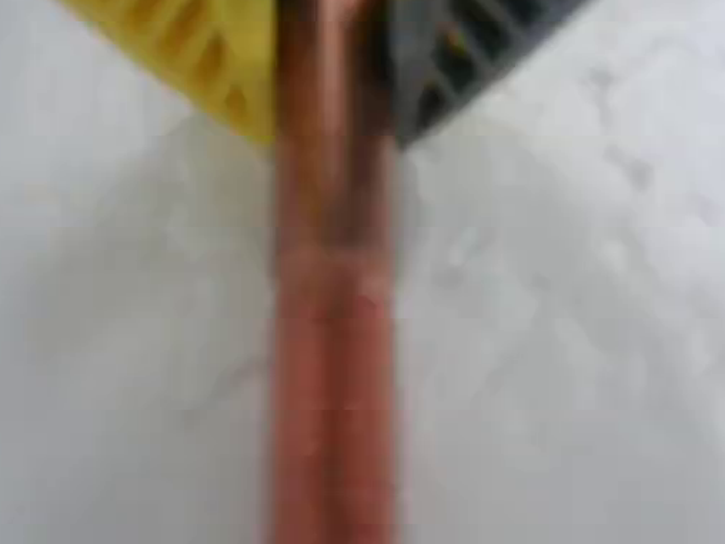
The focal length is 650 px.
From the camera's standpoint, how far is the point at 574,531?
0.429 feet

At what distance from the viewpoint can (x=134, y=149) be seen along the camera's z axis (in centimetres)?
11.3

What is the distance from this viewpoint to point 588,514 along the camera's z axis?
0.131 metres

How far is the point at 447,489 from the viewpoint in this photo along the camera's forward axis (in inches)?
5.12

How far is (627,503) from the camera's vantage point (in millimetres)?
130

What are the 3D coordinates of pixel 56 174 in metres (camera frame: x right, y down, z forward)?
(-0.053, -0.017, 0.113)

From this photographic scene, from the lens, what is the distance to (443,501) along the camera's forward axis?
13.0 cm

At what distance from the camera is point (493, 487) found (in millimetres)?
130

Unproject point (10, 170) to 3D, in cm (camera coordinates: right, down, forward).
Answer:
(-6.1, -1.8, 11.2)

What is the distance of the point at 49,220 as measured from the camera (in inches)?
4.50
